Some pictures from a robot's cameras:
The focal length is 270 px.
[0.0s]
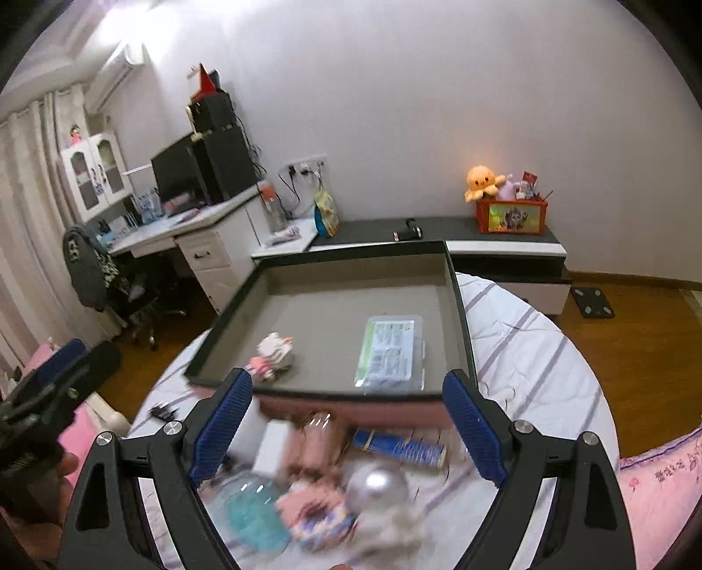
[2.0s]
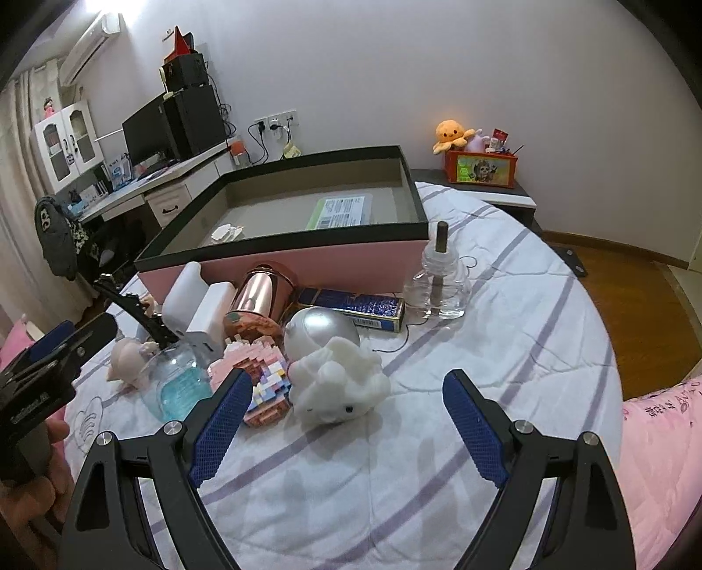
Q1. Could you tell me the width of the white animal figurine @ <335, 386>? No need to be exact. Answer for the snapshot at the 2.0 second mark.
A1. To fit around the white animal figurine @ <335, 386>, the fingers should spread 5 cm.

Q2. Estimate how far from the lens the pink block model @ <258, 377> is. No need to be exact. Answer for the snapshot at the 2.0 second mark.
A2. The camera sees the pink block model @ <258, 377> at a depth of 15 cm.

